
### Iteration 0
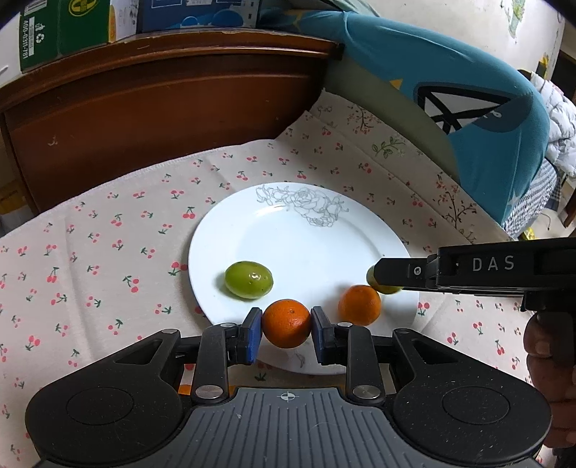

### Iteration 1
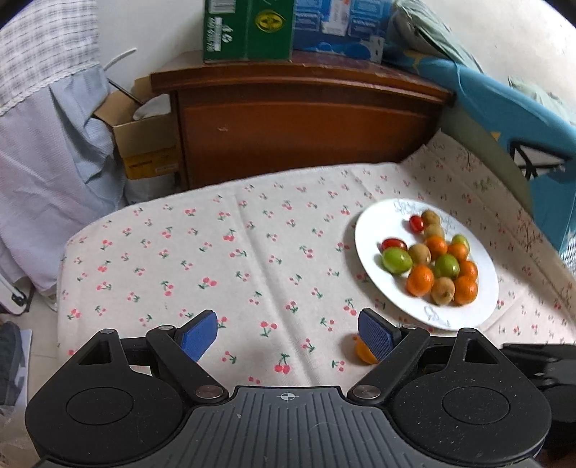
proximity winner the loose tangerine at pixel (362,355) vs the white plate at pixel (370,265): The loose tangerine.
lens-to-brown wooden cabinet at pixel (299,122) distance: 37.1 cm.
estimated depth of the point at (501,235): 31.9 cm.
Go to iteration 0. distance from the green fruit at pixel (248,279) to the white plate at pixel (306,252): 7.3 cm.
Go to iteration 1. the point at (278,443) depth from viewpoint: 4.2 cm.
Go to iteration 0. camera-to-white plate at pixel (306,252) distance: 24.3 cm.
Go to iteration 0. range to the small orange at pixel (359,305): 18.6 cm.
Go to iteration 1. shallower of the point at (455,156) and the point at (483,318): The point at (483,318).
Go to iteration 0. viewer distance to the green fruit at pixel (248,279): 18.8 cm.
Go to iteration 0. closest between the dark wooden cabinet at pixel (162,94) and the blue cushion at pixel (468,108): The blue cushion.
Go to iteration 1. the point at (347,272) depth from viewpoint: 27.8 cm.
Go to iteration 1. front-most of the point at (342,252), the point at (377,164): The point at (342,252).
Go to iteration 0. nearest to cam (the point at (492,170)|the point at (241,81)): The point at (492,170).
